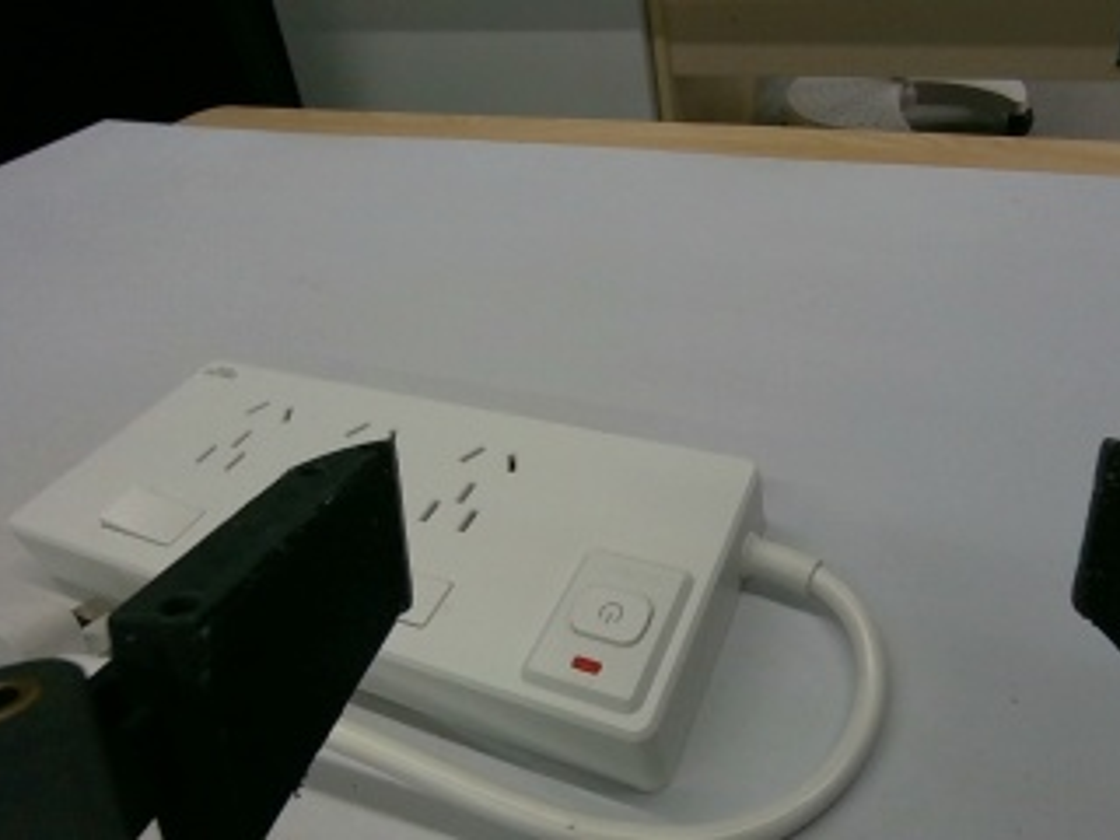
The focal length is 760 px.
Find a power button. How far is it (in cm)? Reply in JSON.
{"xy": [614, 610], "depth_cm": 17.7}
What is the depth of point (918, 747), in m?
0.173
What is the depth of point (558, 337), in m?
0.311
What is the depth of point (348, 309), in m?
0.347
